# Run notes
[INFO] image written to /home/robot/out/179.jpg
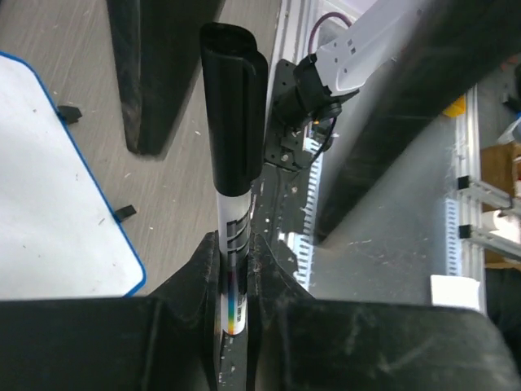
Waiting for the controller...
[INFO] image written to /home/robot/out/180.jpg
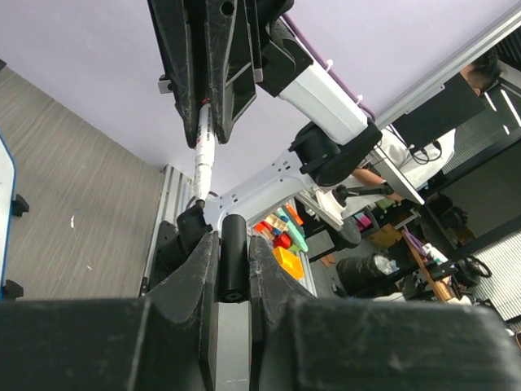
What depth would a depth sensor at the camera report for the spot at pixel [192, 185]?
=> About 95 centimeters from the camera.
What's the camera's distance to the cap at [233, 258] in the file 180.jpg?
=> The camera is 13 centimeters from the cap at [233, 258] in the file 180.jpg.
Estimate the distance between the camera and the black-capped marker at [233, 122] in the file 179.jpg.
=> Roughly 8 centimeters.
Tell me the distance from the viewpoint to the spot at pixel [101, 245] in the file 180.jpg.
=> About 60 centimeters from the camera.
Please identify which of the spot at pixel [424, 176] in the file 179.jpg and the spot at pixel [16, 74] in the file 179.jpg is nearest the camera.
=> That's the spot at pixel [16, 74] in the file 179.jpg.
